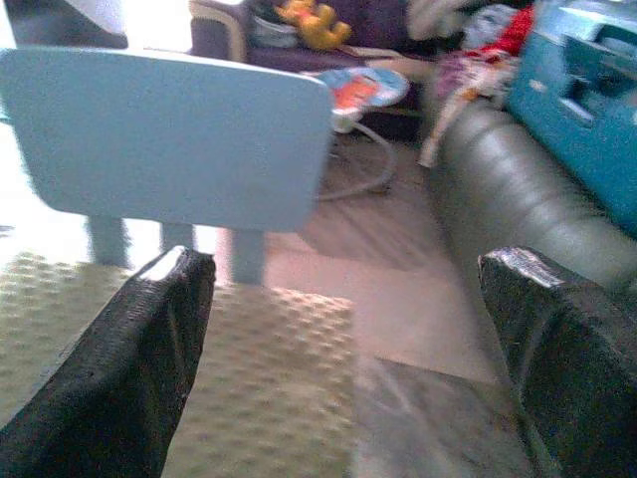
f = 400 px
Between pixel (234, 402) and pixel (598, 121), the nearer to the camera turns out to be pixel (234, 402).
The direct distance between pixel (171, 433) and pixel (497, 301) works out to 76mm.
Between pixel (497, 301) and pixel (200, 83), the one that lies farther from the camera is pixel (200, 83).
A straight line from pixel (567, 135) to pixel (447, 137) would be 401mm long.
In this image, the depth of pixel (447, 137) is roughly 1152mm.
